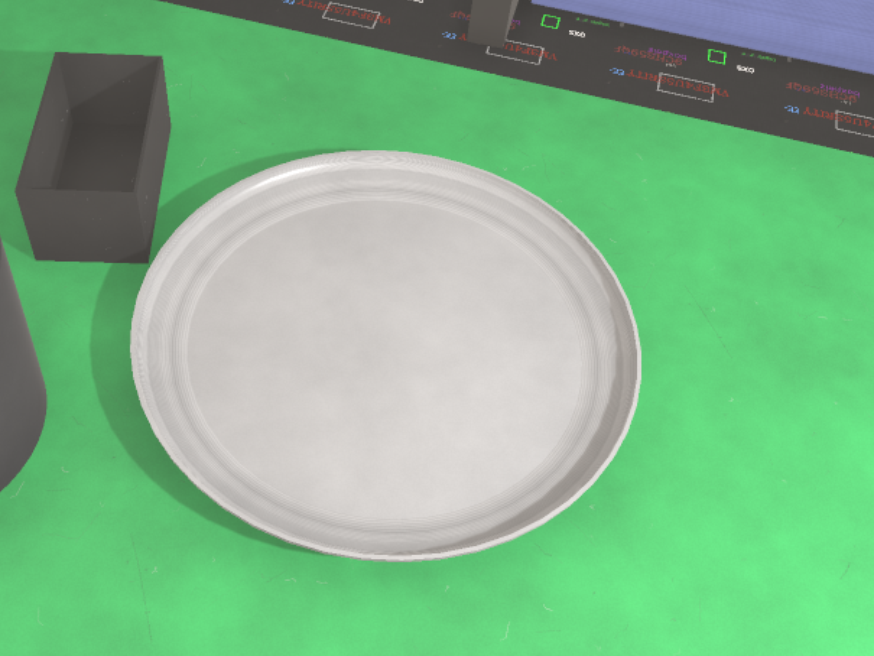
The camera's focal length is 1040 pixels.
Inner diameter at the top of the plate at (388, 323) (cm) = 23.6
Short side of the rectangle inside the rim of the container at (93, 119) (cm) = 5.4
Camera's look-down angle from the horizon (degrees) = 52
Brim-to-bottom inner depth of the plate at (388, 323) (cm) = 1.4
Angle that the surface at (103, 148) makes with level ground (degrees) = 0
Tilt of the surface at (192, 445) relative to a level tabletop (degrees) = 20
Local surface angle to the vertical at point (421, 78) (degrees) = 90
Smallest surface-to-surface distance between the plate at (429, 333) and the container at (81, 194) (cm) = 1.0
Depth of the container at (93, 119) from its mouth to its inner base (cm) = 4.8
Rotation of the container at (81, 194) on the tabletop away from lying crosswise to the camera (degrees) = 87
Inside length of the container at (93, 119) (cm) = 10.1
